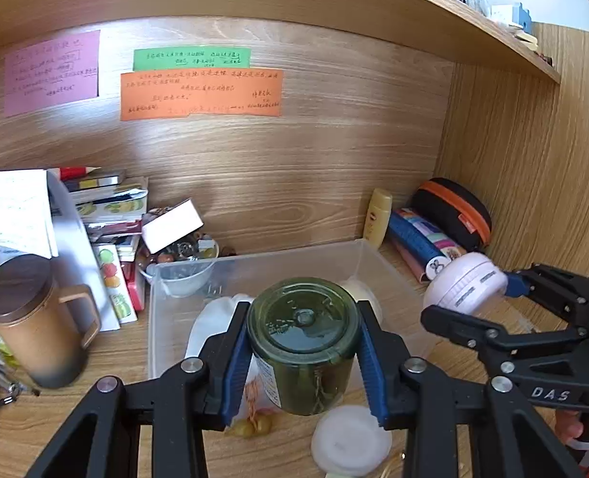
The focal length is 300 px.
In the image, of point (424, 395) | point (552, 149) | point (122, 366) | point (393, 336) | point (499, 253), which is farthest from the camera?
point (499, 253)

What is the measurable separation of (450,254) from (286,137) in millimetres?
291

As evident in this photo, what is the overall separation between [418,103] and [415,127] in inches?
1.81

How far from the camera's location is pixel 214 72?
309mm

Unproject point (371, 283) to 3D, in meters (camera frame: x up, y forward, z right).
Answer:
(-0.056, 0.362, 0.098)

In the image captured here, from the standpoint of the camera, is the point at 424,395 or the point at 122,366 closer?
the point at 424,395

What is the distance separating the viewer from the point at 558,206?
289mm

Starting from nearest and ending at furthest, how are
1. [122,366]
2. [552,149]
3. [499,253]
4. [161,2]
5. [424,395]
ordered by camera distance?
[424,395] < [161,2] < [122,366] < [552,149] < [499,253]

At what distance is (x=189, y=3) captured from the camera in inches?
8.19

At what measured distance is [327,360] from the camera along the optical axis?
9.0 centimetres

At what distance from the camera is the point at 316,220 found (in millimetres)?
479

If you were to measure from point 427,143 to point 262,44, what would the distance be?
1.111ft

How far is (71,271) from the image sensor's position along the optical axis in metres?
0.24

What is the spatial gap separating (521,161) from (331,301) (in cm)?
42.5

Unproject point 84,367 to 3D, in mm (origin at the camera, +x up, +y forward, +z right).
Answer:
(-139, 236, -229)

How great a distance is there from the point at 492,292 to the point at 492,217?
0.34 metres

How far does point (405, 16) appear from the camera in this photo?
0.694 ft

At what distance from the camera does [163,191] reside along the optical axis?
363 mm

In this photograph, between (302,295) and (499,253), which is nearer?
(302,295)

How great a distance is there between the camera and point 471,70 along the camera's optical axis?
1.245ft

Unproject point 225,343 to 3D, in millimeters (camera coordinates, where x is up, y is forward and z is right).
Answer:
(-34, 91, -23)

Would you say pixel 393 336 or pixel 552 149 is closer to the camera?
pixel 393 336

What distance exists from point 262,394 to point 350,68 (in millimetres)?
413
